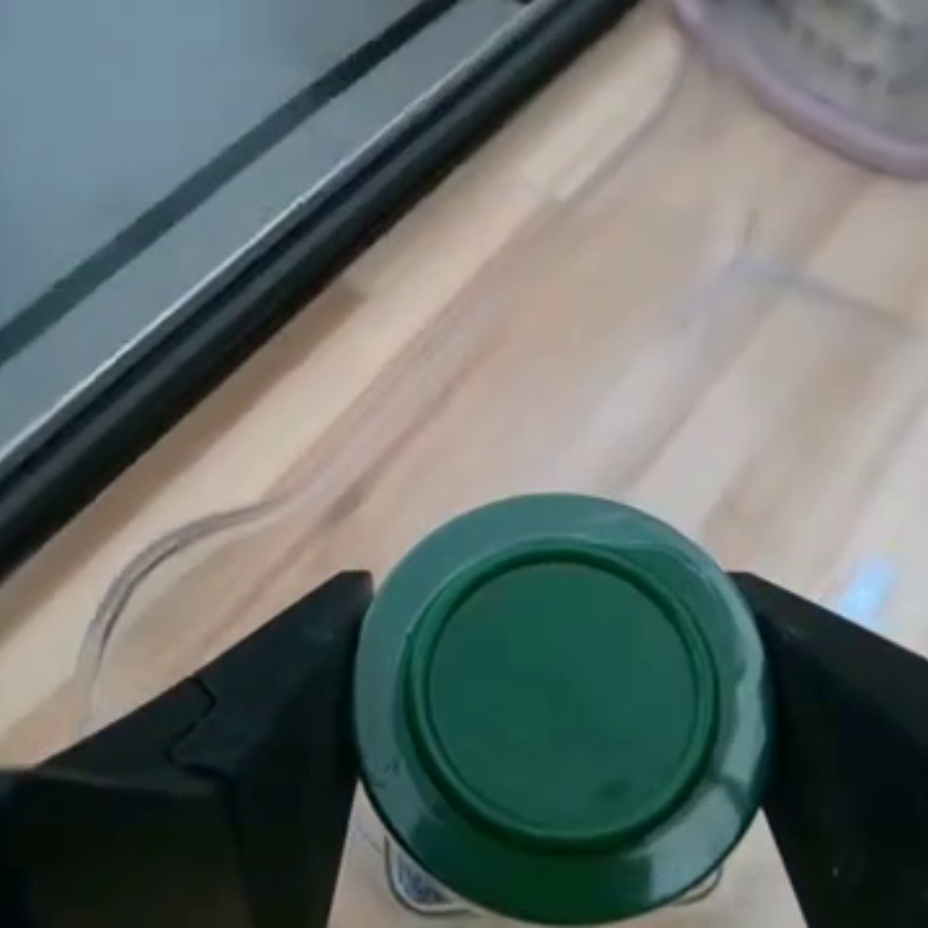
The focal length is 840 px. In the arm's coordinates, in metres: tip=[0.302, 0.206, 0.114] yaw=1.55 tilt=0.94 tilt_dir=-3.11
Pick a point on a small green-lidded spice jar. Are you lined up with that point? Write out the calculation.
Small green-lidded spice jar: pixel (560, 705)
Where the gripper would land if lowered straight down: (550, 616)
Gap right in the picture: about 0.000 m
Gap up in the picture: about -0.019 m
Picture right, in the arm's axes = (cos(yaw), sin(yaw)) = (cos(1.55), sin(1.55)) = (0.021, 1.000)
Picture up, in the arm's axes = (-sin(yaw), cos(yaw)) = (-1.000, 0.021)
Move = gap right * picture right + gap up * picture up = 0.000 * (0.021, 1.000) + (-0.019) * (-1.000, 0.021) = (0.019, 0.000) m
Goal = tip + move = (0.302, 0.206) + (0.019, 0.000) = (0.321, 0.206) m
Length of the move = sqrt(0.019^2 + 0.000^2) = 0.019 m
Lined up (within 0.02 m)? 0.019 < 0.02, so yes
